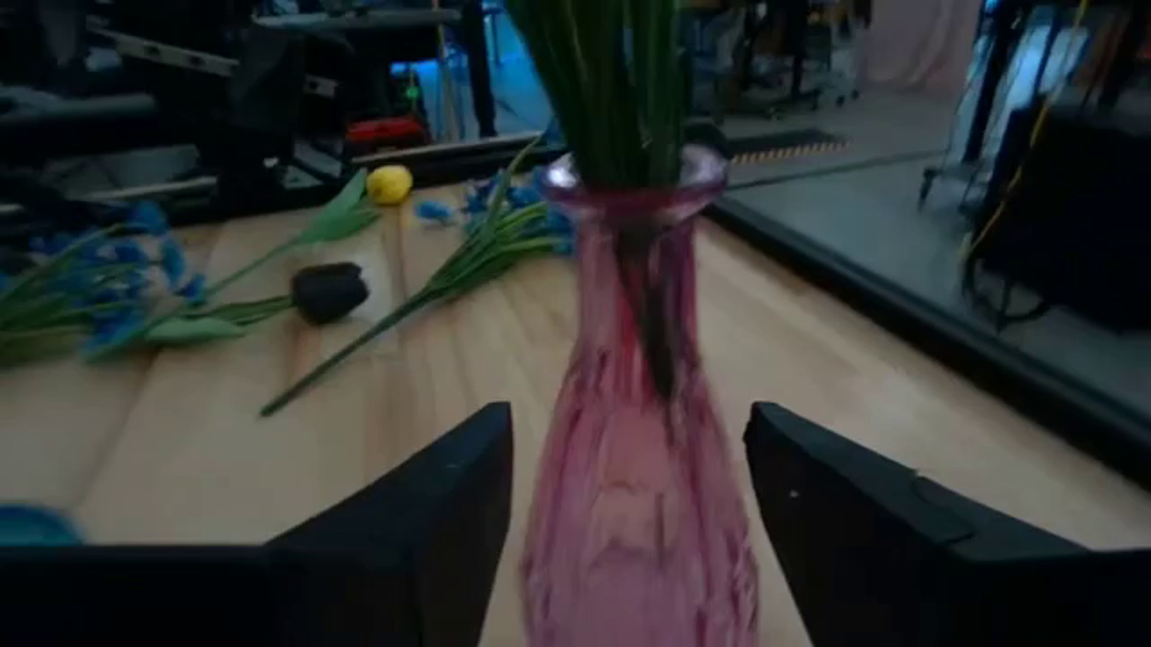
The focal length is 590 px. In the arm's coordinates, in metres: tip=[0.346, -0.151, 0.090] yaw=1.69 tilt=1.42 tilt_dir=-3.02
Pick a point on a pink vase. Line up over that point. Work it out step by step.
Pink vase: pixel (641, 432)
Spot straight below the gripper: (640, 577)
Error right in the picture ~ 0.001 m
Error up in the picture ~ 0.011 m
Picture right, in the arm's axes = (cos(yaw), sin(yaw)) = (cos(1.69), sin(1.69)) = (-0.119, 0.993)
Picture up, in the arm's axes = (-sin(yaw), cos(yaw)) = (-0.993, -0.119)
Move = error right * picture right + error up * picture up = 0.001 * (-0.119, 0.993) + 0.011 * (-0.993, -0.119) = (-0.011, 0.000) m
Goal = tip + move = (0.346, -0.151) + (-0.011, 0.000) = (0.335, -0.151) m
Length of the move = sqrt((-0.011)**2 + 0.000**2) = 0.011 m
Lined up to begin with (within 0.02 m)? 0.011 < 0.02, so yes
